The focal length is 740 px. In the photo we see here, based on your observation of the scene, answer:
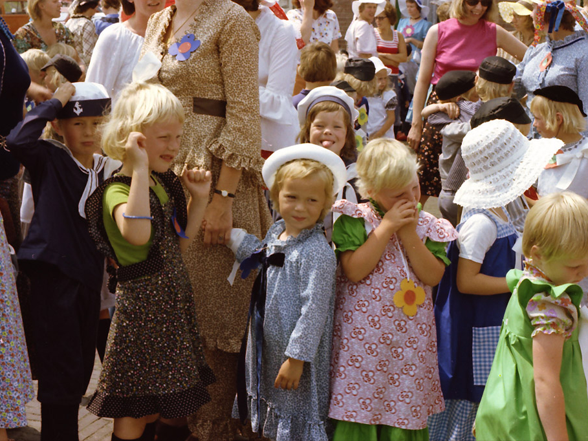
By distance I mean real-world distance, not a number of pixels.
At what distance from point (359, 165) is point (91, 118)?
1.25m

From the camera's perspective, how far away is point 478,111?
424 centimetres

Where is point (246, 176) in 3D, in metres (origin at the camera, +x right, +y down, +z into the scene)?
(-0.22, -0.21, 3.43)

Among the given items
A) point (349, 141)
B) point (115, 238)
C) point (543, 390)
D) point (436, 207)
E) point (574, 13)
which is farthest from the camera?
point (436, 207)

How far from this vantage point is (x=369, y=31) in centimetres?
1032

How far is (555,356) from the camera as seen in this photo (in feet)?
7.80

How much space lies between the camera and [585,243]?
2.45m

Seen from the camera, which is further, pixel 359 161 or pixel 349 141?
pixel 349 141

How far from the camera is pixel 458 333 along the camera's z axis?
10.5 feet

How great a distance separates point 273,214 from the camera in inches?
209

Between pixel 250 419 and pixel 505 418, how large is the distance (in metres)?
1.18

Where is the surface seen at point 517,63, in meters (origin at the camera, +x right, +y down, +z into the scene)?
(2.38, -1.68, 7.94)

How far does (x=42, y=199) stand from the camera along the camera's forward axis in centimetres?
315

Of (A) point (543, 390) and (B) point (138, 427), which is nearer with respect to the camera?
(A) point (543, 390)

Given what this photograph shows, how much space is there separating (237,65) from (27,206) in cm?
137

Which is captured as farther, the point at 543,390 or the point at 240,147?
the point at 240,147

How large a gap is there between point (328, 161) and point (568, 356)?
3.84 ft

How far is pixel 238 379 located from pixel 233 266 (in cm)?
51

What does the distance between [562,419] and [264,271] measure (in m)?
1.30

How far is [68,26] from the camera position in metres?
8.17

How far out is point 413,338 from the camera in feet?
9.62

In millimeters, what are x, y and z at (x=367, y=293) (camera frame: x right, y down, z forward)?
(294, 290, 2949)

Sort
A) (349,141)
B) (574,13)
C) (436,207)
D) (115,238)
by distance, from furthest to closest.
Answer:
(436,207)
(574,13)
(349,141)
(115,238)
